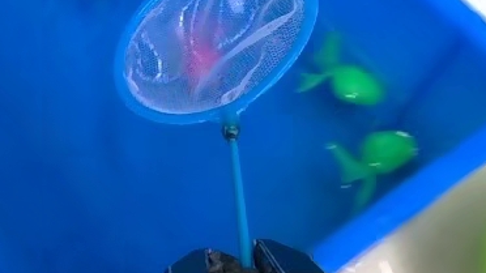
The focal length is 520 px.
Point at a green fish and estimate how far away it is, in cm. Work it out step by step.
Position in the image: (387, 150)
Edge pixels: (342, 177), (415, 146)
Span in the image = sqrt((415 - 342)^2 + (177 - 146)^2) = 79 px
Physical span ≈ 3.4 cm
Distance from the camera = focal length * physical span / span in the image = 520 * 3.4 / 79 = 22.4 cm
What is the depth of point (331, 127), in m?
0.224
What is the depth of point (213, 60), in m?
0.183
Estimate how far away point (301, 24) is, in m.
0.173
